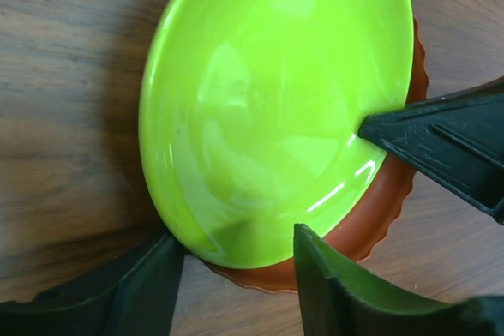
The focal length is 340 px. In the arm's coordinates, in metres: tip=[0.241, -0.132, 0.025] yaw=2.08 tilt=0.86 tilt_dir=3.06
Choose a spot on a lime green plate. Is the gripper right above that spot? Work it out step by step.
Lime green plate: at (273, 58)
Going straight down, the gripper lands at: (236, 229)
Error right in the image ≈ 0.018 m
Error up in the image ≈ 0.075 m
Image right, in the arm's axes = (cos(yaw), sin(yaw)) = (cos(2.08), sin(2.08)) = (-0.487, 0.873)
Image up, in the arm's axes = (-sin(yaw), cos(yaw)) = (-0.873, -0.487)
Move = error right × image right + error up × image up = 0.018 × (-0.487, 0.873) + 0.075 × (-0.873, -0.487) = (-0.074, -0.021) m
New position = tip + move = (0.241, -0.132) + (-0.074, -0.021) = (0.167, -0.153) m
Distance to move = √((-0.074)² + (-0.021)²) = 0.077 m
Lined up (within 0.02 m)? 0.077 ≥ 0.02, so no
